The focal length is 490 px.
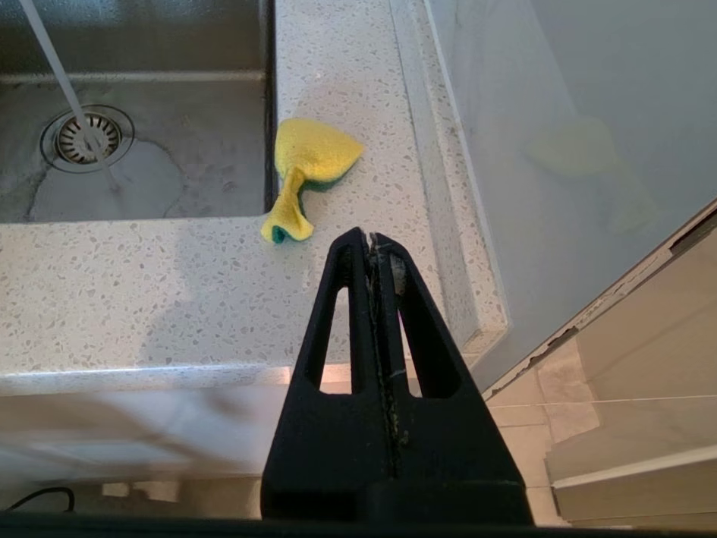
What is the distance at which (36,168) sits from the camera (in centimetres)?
56.9

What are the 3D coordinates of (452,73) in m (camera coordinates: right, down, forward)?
(0.053, -0.112, 0.281)

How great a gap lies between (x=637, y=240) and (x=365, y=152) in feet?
0.644

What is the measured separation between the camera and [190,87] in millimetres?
631

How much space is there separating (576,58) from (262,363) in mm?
175

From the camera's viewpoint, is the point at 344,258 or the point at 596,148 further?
the point at 596,148

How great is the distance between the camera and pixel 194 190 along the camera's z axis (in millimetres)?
575

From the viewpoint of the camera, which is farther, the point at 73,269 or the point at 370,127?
the point at 370,127

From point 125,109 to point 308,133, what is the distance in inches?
17.42

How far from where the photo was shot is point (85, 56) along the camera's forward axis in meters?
0.579

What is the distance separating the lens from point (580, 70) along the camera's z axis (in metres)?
0.174

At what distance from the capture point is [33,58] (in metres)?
0.571

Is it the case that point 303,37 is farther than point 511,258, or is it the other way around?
point 303,37

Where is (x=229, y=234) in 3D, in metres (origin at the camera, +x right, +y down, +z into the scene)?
(-0.069, -0.019, 0.254)

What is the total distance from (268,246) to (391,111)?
0.475 feet

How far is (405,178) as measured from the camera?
0.307 m

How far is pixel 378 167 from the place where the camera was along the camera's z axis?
1.018 feet

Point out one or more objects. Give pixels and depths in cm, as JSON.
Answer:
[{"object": "sponge", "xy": [309, 165], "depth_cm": 28.2}]
